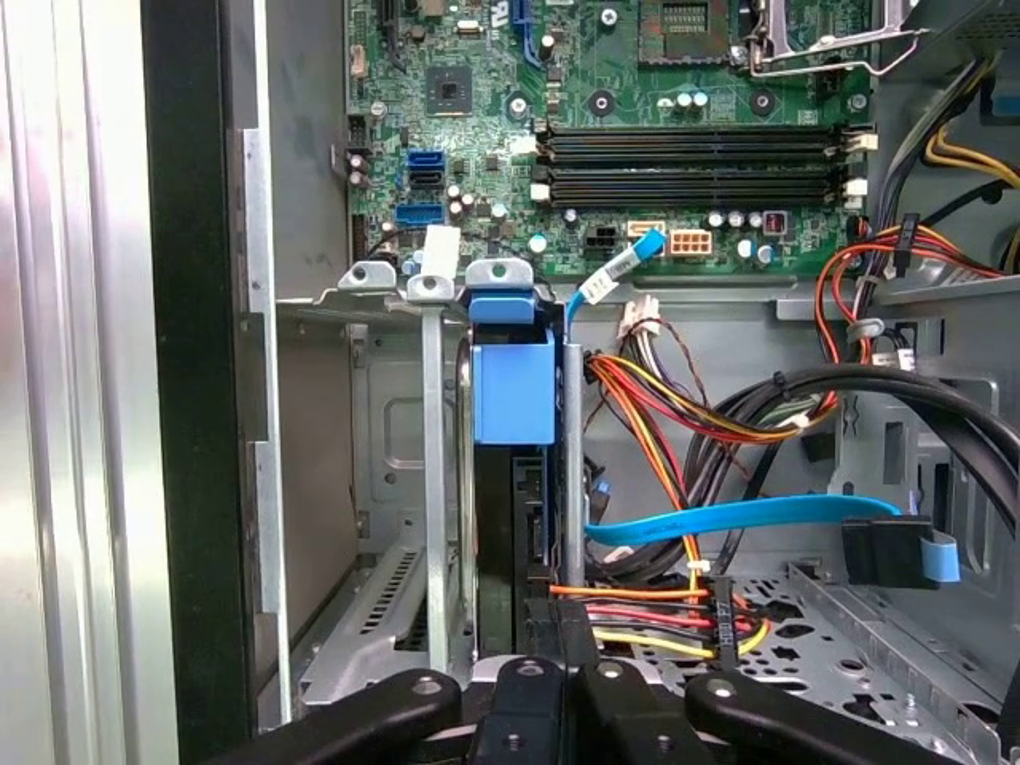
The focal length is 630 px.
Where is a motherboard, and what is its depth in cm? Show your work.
Position in the image: (561, 128)
Endpoints: (346, 140), (861, 140)
Size in the image = 861 - 346 = 515 px
Real size ~ 23.3 cm
Depth = focal length * real size / size in the image = 630 * 23.3 / 515 = 28.5 cm
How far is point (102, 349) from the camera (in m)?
0.329
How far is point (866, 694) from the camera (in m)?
0.212
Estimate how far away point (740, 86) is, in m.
0.293
